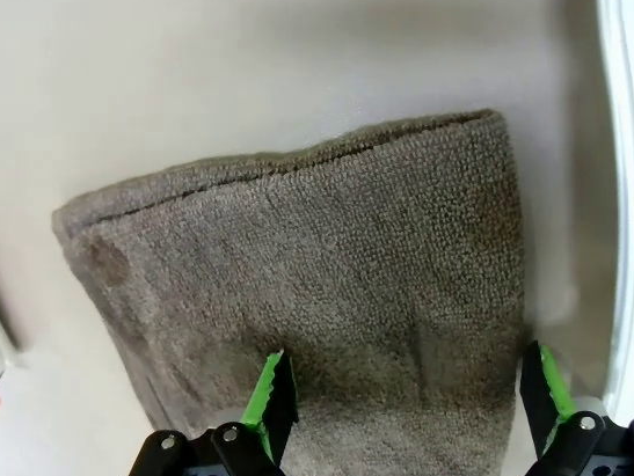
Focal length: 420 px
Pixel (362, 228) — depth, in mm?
124 millimeters.
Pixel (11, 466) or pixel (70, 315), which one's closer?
Pixel (70, 315).
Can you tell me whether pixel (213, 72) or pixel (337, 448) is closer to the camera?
Pixel (213, 72).
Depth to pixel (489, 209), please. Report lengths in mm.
116 millimeters.
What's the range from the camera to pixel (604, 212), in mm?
113 millimeters.
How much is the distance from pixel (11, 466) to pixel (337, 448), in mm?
359 millimeters.
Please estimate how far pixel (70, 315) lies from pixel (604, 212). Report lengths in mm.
223 millimeters.
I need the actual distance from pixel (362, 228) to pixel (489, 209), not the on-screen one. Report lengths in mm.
38 millimeters.
